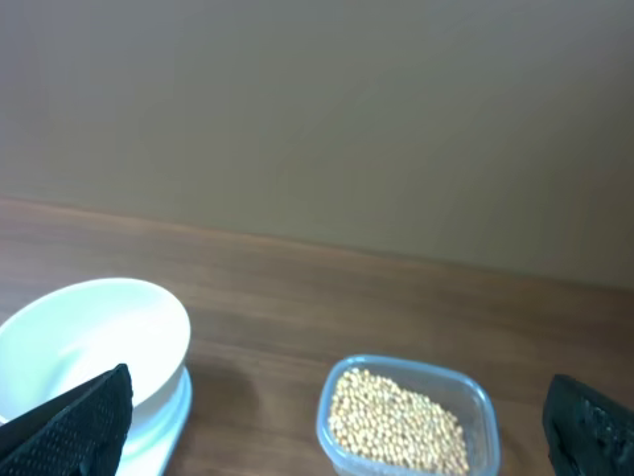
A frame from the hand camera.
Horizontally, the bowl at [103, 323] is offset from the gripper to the left.
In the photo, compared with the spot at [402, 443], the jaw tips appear higher.
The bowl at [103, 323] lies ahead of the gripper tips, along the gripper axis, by 297 mm.
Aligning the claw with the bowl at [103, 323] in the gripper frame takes 250 mm to the left and 197 mm down.
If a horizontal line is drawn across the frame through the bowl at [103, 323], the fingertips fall below it.
